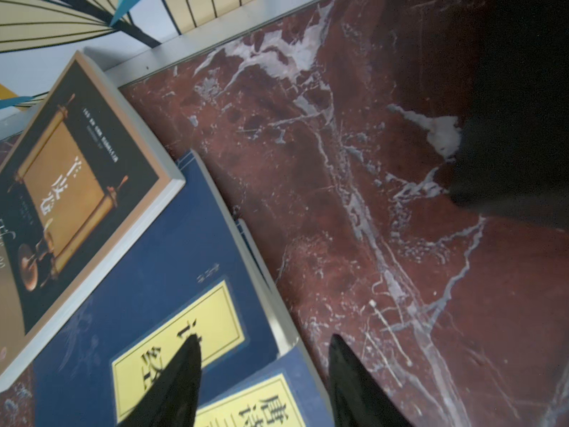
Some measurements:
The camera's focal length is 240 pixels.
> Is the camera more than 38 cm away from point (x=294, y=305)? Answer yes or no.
no
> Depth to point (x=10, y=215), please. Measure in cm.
17.6 cm
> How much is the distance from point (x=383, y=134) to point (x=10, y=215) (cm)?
28.7 cm
